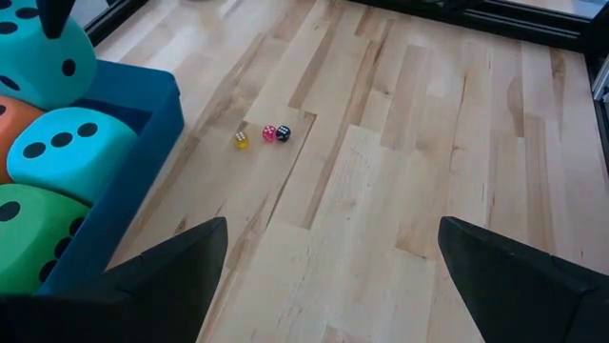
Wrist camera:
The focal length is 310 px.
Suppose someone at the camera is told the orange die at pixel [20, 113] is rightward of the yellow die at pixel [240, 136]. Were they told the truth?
no
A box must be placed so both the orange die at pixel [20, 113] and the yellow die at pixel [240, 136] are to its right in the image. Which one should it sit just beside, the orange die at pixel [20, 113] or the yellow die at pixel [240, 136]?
the orange die
